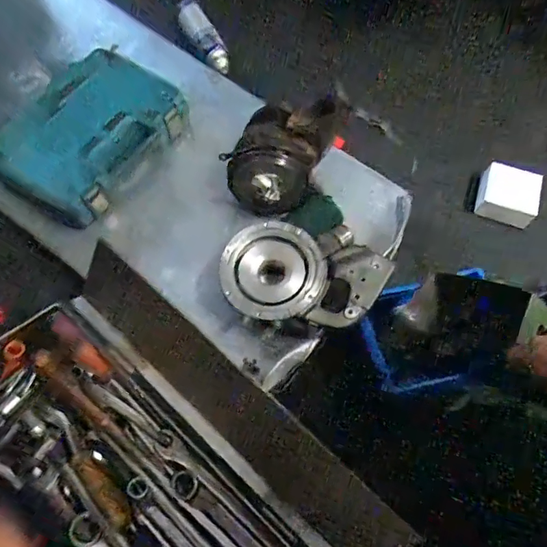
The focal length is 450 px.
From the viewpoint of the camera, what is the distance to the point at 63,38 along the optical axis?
2.591 ft

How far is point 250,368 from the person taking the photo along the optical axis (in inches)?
23.29

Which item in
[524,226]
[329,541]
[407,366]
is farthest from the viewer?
[524,226]

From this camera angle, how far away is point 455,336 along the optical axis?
54.8 cm

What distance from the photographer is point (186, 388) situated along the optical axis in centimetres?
53.5

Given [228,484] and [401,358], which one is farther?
[401,358]

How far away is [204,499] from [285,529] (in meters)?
0.090

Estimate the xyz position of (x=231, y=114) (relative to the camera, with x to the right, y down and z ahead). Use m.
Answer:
(-0.073, -0.278, 0.794)

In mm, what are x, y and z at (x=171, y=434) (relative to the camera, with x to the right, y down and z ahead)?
(-112, 177, 498)

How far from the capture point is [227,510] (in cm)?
47.4

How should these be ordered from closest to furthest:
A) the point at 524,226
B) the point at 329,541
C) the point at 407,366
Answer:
the point at 329,541 < the point at 407,366 < the point at 524,226

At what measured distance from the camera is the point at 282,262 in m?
0.589

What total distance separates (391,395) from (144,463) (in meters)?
0.285

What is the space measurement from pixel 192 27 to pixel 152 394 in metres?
0.605

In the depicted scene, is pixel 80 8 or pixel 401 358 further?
pixel 80 8

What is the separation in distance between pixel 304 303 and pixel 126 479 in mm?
278

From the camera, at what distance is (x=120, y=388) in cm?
51.4

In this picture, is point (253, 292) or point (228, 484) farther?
point (253, 292)

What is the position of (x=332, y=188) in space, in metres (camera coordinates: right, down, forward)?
(0.089, -0.128, 0.681)

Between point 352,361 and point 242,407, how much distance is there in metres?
0.144

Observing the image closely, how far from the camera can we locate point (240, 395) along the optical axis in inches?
21.22

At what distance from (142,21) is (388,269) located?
633 millimetres

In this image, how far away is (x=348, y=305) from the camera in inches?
21.80
